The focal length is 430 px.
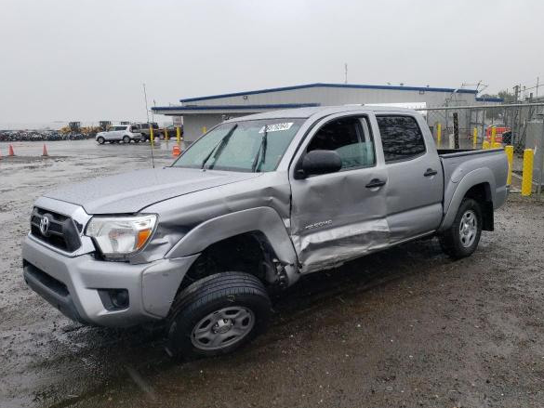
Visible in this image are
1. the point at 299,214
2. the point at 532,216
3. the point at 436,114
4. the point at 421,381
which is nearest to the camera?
the point at 421,381

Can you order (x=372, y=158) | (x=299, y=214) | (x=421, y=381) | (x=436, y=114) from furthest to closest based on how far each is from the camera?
1. (x=436, y=114)
2. (x=372, y=158)
3. (x=299, y=214)
4. (x=421, y=381)

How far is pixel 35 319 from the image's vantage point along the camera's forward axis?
4206mm

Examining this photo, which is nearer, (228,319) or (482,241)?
(228,319)

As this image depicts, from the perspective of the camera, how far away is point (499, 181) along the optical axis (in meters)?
5.59

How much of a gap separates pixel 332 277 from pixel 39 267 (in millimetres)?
2984

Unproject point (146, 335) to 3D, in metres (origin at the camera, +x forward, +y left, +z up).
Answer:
(3.76, 1.08, -1.13)

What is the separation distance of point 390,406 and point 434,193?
2658 mm

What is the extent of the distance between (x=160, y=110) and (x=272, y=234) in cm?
3827

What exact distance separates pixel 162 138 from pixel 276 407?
157ft

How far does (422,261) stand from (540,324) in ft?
5.85

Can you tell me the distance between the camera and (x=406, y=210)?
174 inches

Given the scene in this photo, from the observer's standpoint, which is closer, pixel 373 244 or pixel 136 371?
pixel 136 371

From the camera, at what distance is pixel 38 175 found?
1623cm

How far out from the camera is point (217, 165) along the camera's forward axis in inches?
155

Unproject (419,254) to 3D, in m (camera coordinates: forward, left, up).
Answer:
(5.74, -1.97, -0.67)

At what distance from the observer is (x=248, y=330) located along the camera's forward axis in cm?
335

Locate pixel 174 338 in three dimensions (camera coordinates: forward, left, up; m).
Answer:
(3.03, 0.68, -0.94)

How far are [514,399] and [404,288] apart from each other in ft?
6.09

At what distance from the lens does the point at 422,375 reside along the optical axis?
3.04m

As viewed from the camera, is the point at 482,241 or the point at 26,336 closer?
the point at 26,336

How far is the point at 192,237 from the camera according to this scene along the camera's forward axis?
294 cm

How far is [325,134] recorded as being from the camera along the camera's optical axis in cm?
392
